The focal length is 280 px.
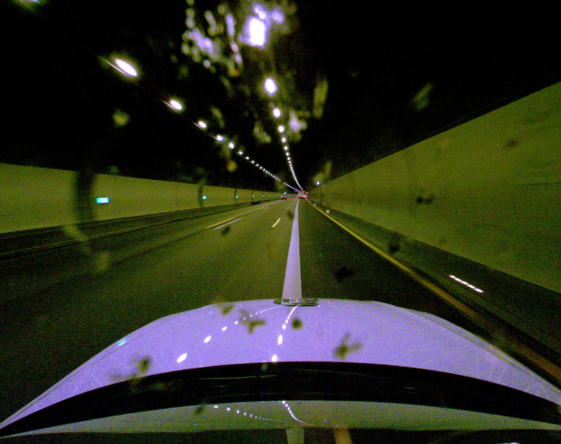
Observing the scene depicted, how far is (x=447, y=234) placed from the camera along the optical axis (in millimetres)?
6787

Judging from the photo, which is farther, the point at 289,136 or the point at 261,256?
the point at 289,136

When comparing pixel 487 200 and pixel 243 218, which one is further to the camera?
pixel 243 218

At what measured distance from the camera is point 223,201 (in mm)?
47637

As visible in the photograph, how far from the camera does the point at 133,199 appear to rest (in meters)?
22.2

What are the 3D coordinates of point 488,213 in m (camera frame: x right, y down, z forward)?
(4.21, -0.17, 5.43)

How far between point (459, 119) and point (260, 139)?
28.2 meters

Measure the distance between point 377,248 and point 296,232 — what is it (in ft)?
13.5

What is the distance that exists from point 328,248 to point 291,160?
125 ft

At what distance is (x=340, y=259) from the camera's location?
658 centimetres

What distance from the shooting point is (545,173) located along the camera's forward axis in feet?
13.5

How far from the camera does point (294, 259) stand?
678 centimetres

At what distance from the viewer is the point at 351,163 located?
692 inches

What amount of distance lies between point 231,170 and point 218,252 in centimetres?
3814

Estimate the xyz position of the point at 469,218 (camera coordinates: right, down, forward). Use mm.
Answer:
(4243, -72, 6030)

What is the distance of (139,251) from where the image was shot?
788 cm

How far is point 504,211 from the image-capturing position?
5002 millimetres

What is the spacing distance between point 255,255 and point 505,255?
5236mm

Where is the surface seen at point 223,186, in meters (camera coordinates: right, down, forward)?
(-9.56, -6.00, 46.91)

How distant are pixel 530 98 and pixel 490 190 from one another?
6.11 ft

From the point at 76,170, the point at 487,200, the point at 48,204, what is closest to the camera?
the point at 487,200

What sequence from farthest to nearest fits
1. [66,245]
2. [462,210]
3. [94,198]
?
[94,198] → [66,245] → [462,210]

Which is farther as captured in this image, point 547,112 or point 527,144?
point 527,144
